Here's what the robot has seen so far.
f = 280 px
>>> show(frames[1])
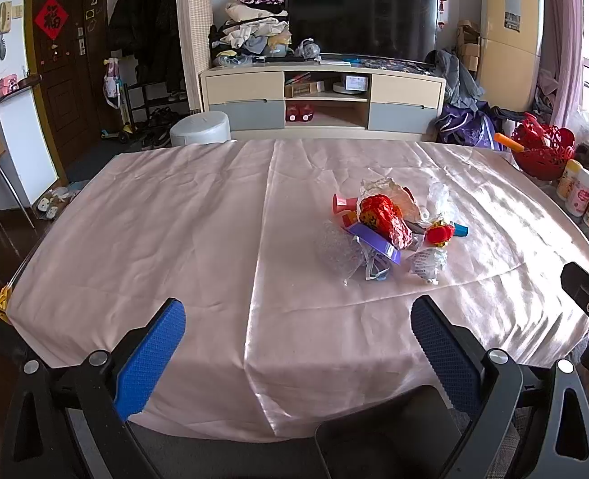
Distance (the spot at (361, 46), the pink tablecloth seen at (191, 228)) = 6.0ft
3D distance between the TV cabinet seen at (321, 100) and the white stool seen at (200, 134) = 2.5ft
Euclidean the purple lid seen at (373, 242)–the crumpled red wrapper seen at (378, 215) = 0.1ft
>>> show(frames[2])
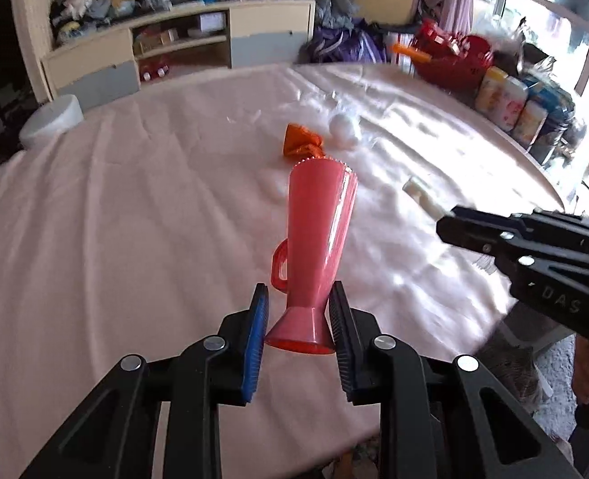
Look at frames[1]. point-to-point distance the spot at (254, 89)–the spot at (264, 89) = 0.2ft
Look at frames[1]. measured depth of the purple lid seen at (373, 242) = 0.9ft
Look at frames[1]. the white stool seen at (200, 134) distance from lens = 3.8ft
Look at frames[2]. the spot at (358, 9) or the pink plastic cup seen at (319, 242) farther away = the spot at (358, 9)
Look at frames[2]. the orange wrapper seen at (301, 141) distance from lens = 0.9ft
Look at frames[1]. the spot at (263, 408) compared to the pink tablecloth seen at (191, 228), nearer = the spot at (263, 408)
